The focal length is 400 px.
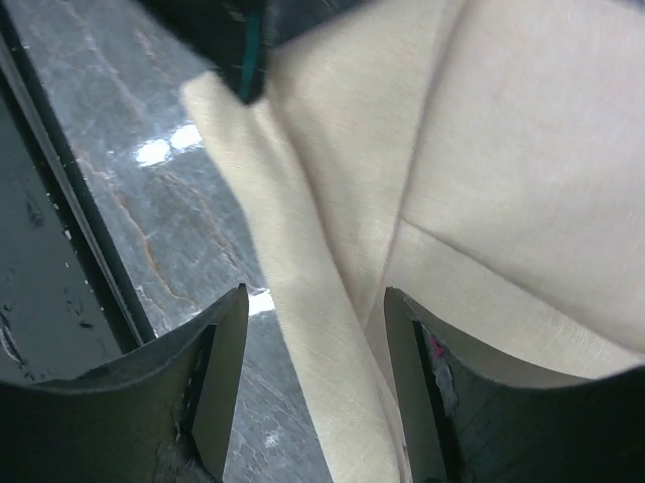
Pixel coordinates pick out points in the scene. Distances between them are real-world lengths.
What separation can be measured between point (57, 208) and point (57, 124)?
4.8cm

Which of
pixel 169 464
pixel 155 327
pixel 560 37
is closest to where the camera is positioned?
pixel 169 464

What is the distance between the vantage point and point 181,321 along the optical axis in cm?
23.2

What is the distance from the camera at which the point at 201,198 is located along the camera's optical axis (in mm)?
219

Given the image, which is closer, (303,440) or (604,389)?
(604,389)

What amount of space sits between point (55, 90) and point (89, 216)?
7.1 cm

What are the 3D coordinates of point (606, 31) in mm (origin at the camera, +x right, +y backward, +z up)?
(138, -189, 102)

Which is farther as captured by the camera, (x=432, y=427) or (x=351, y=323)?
(x=351, y=323)

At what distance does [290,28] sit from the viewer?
0.200 metres

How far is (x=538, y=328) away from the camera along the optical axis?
0.707 ft

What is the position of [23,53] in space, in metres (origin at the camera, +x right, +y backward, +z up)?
(-0.163, -0.214, 0.104)

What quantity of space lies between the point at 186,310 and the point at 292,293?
6.8cm

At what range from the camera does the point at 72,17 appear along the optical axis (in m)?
0.208

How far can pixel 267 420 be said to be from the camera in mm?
238

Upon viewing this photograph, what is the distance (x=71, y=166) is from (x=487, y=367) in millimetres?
238

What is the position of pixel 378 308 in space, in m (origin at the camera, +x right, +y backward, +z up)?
(0.032, -0.221, -0.037)

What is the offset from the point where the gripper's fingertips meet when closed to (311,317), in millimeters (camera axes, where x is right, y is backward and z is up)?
(-3, -64, -20)

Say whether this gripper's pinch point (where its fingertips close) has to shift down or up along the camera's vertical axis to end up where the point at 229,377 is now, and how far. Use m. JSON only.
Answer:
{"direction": "down", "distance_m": 0.020}

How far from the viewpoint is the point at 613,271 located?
8.15 inches

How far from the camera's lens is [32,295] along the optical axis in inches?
9.23

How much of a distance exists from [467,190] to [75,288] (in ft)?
0.760

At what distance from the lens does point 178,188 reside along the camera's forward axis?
219mm

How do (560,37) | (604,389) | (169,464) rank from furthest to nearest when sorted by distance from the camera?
1. (560,37)
2. (169,464)
3. (604,389)

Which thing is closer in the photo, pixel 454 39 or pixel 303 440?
pixel 454 39

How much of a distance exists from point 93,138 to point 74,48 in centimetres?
4.8

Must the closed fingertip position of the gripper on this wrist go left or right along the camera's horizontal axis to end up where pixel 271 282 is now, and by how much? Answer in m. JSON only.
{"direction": "left", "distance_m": 0.024}

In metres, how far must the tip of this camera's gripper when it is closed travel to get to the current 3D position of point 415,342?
0.054
